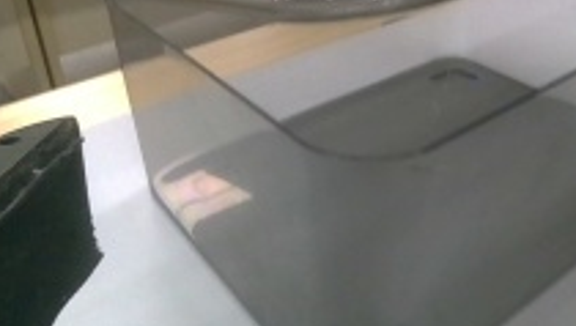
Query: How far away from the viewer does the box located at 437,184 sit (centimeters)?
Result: 14.8 cm
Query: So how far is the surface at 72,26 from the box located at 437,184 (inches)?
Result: 57.0 in
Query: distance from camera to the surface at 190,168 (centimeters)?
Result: 22.0 cm
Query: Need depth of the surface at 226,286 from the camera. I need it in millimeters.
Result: 237 mm
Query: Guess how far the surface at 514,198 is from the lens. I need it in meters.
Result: 0.176 m
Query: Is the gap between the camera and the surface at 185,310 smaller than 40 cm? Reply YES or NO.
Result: YES
